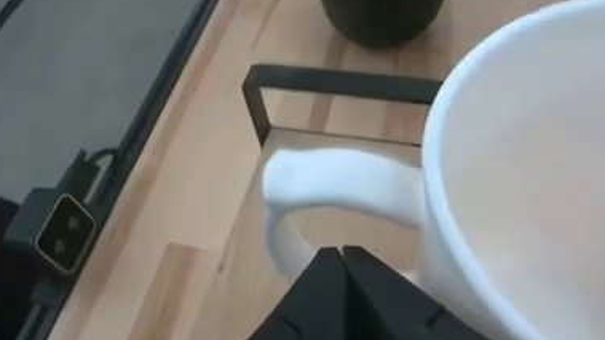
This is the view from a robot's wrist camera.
Q1. Is the spot at pixel <166, 253> more in the foreground than the spot at pixel <82, 47>?
A1. Yes.

Q2. Depth to the spot at pixel <45, 16>, please.
A2. Roughly 2.014 m.

Q3. Is the spot at pixel <446, 13> nearer the camera than the spot at pixel <596, 254> is?
A3. No.

Q4. Compare the depth of the spot at pixel <286, 331> and the spot at pixel <157, 21>. Which is farther?
A4. The spot at pixel <157, 21>.

